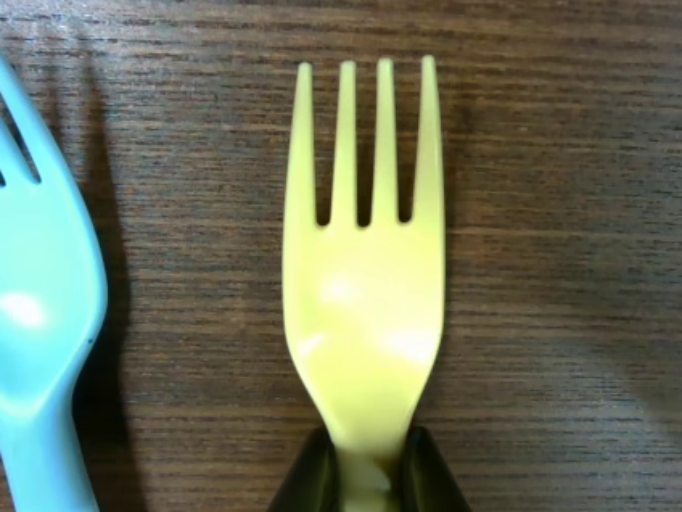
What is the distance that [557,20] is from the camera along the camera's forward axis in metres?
0.076

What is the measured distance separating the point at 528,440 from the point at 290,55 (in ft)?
0.266

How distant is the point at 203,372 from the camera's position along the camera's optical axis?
3.72 inches

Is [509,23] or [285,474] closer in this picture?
[509,23]

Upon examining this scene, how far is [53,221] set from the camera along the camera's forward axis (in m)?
0.081

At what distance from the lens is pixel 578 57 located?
78mm

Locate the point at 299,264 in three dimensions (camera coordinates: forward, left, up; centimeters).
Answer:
(8.2, 0.6, -0.1)

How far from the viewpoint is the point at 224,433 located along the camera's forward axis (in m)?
0.098

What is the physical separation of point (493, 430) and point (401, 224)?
4.6 centimetres

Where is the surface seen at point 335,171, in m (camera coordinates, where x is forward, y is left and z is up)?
(0.080, 0.001, 0.013)

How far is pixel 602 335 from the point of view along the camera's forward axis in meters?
0.091

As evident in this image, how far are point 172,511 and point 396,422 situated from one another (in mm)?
52

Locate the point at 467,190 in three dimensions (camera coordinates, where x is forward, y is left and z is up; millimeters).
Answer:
(84, -21, 11)

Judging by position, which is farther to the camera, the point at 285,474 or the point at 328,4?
the point at 285,474

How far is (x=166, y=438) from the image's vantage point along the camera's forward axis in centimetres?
9.9

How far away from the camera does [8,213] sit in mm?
81

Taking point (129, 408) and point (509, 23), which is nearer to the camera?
point (509, 23)

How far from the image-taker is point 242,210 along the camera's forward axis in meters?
0.086

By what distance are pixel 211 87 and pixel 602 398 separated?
0.288 feet

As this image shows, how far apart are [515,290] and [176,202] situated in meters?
0.059

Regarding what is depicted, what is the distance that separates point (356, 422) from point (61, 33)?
7.3 cm
